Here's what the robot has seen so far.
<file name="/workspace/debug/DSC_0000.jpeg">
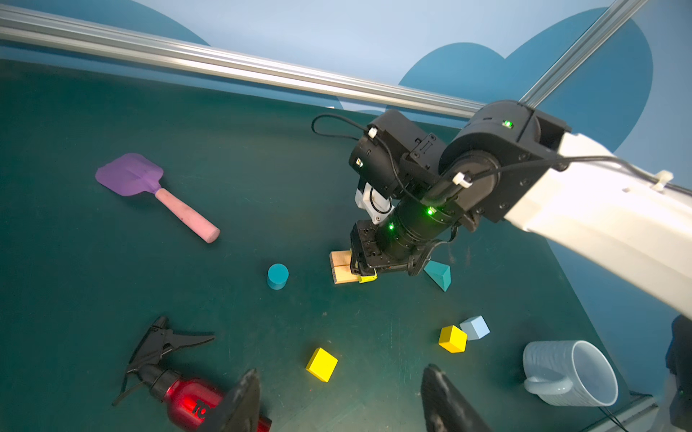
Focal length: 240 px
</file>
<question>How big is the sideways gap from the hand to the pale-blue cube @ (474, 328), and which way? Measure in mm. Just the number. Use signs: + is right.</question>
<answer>240</answer>
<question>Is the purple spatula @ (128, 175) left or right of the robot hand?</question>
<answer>left</answer>
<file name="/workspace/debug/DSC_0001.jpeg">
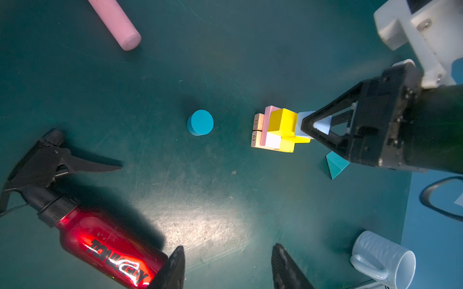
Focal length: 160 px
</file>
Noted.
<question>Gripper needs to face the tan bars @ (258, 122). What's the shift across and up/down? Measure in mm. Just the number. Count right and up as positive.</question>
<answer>(52, 21)</answer>
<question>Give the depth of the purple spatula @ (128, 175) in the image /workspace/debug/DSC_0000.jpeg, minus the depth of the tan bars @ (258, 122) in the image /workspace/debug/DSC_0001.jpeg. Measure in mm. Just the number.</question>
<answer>100</answer>
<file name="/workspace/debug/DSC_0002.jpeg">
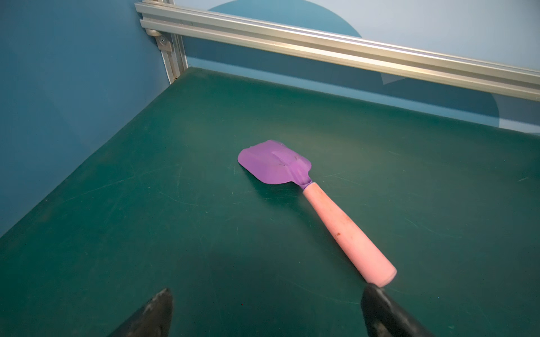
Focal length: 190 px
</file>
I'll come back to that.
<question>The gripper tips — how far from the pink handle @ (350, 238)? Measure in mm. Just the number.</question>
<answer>105</answer>
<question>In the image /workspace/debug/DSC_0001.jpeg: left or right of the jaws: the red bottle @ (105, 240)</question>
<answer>left</answer>
